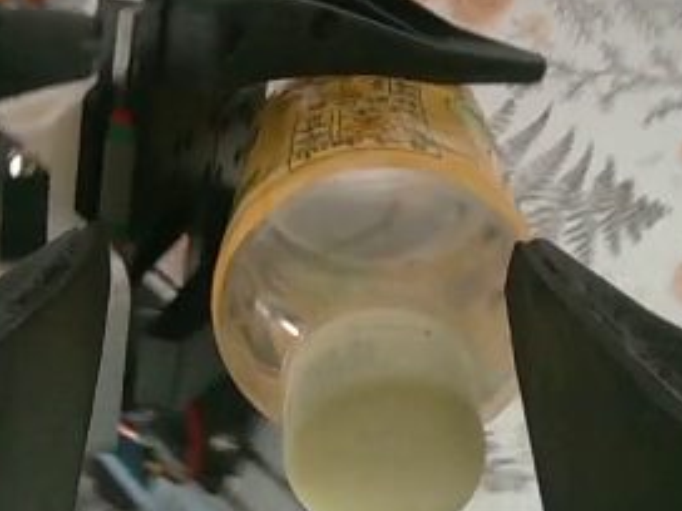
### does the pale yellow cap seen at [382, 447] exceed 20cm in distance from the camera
no

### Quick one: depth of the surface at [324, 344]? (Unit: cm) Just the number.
14.8

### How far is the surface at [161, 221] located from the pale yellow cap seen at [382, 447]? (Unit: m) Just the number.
0.105

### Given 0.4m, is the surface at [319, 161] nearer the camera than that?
yes

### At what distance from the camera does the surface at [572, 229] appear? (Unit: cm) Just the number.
48.0

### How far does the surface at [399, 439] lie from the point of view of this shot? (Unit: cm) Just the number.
14.3

